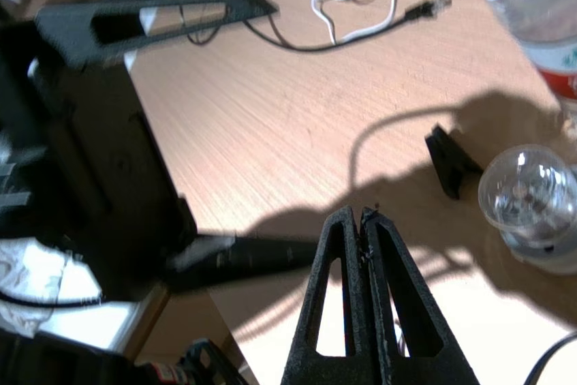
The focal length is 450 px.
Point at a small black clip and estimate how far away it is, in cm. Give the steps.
Pixel: (453, 162)
Endpoints: (436, 172), (461, 148)
Apparent size = sqrt((461 - 436)**2 + (172 - 148)**2) = 35 px
Real size ~ 2.5 cm
Depth = focal length * real size / apparent size = 450 * 2.5 / 35 = 32.1 cm
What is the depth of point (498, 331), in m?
0.30
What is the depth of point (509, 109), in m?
0.34
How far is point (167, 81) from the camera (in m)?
0.86
